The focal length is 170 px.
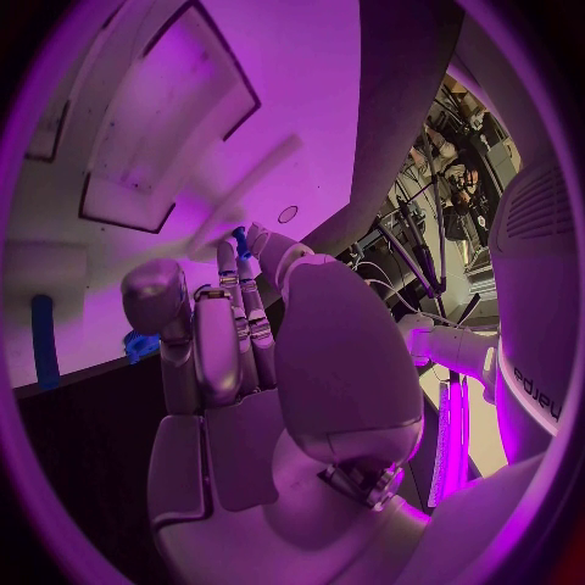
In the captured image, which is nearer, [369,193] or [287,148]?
[287,148]

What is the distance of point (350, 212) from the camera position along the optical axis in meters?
0.281

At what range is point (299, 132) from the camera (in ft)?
0.280

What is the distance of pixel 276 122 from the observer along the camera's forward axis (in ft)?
0.236

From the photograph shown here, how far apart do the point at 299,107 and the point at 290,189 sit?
58 mm

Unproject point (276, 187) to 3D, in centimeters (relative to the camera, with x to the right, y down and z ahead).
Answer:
(-0.9, -6.2, 11.2)

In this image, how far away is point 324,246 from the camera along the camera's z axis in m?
0.383

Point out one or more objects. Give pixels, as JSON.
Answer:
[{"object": "blue bar", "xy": [44, 341]}]

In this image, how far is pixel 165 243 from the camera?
0.309 ft

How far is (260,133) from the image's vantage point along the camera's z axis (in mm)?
73

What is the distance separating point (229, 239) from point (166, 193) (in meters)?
0.079

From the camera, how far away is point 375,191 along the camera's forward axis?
0.260 metres

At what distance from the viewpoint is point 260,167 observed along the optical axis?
0.092 metres

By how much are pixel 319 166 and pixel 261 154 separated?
0.205ft

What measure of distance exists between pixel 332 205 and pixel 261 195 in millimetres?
131

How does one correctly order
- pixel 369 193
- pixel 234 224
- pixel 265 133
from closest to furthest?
pixel 265 133
pixel 234 224
pixel 369 193

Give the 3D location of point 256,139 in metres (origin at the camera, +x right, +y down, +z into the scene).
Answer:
(-0.017, -0.067, 0.075)
